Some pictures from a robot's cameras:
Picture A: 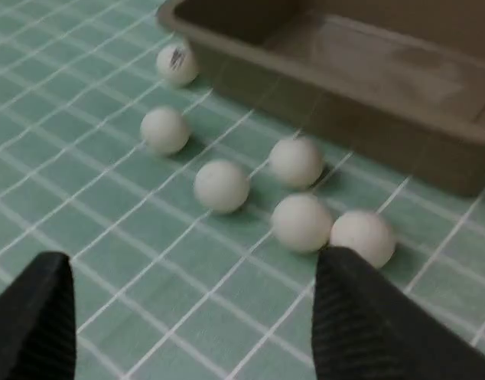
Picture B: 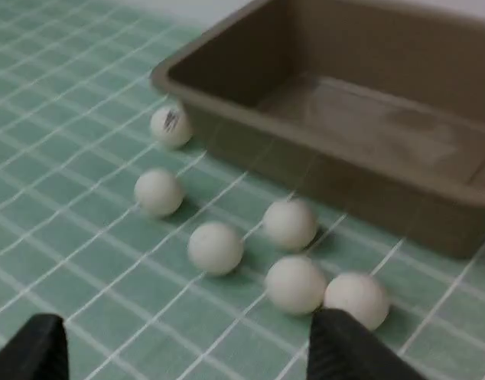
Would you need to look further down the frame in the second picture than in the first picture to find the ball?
Yes
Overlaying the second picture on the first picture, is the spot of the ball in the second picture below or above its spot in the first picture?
Below
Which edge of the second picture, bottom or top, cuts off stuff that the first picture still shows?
Bottom
